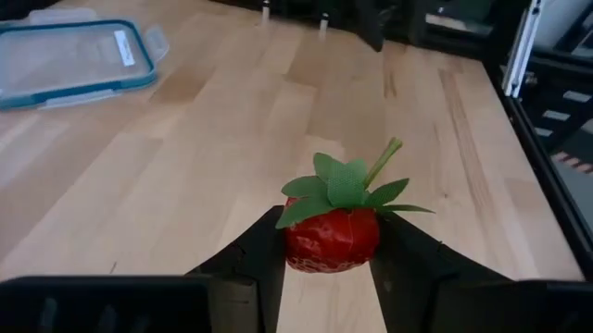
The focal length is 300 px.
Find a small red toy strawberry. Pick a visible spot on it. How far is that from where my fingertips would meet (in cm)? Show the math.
Where the fingertips would meet: at (327, 222), depth ≈ 11.0 cm
Small red toy strawberry: at (328, 220), depth ≈ 8.4 cm
Ahead = object depth - fingertip depth = 8.4 - 11.0 = -2.6 cm
Right of the fingertips ≈ -0.2 cm
Down from the fingertips ≈ -0.5 cm
Straight-line distance = sqrt(ahead^2 + right^2 + down^2) = sqrt((-2.6)^2 + (-0.2)^2 + (-0.5)^2) = 2.7 cm
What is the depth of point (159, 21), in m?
0.473
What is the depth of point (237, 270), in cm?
6.3
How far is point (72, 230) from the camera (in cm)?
23.1
